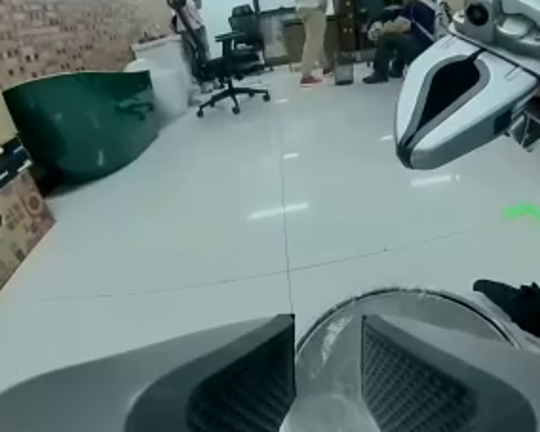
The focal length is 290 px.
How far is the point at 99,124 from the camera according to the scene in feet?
5.062

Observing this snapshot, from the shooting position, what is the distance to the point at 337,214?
0.943 meters

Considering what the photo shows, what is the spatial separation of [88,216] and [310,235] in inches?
43.27

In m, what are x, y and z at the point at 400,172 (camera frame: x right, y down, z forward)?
(0.523, -0.172, 1.069)

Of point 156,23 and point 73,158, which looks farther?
point 156,23

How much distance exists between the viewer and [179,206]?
1.212m

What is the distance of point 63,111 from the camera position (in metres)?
1.356

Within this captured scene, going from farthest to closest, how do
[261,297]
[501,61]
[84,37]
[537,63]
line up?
1. [84,37]
2. [261,297]
3. [501,61]
4. [537,63]

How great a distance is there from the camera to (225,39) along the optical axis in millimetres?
2009

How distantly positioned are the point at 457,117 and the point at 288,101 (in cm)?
232.3

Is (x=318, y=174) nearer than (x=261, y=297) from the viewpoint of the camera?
No

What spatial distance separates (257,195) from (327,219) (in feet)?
1.134

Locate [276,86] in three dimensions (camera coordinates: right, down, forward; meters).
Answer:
(0.042, -1.395, 2.925)

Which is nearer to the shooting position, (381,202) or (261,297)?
(261,297)

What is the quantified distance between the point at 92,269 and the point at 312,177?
90.8cm

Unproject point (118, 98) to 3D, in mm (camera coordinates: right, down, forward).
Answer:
(-959, -701, 1640)

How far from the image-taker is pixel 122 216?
1.255 meters

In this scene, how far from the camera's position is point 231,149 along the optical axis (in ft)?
5.350

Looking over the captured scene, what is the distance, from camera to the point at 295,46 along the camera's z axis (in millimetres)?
3607

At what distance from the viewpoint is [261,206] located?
42.55 inches

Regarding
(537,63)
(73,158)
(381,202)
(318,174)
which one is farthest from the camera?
(73,158)

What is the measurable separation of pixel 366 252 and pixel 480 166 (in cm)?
68.3

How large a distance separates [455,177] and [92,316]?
1.317 meters
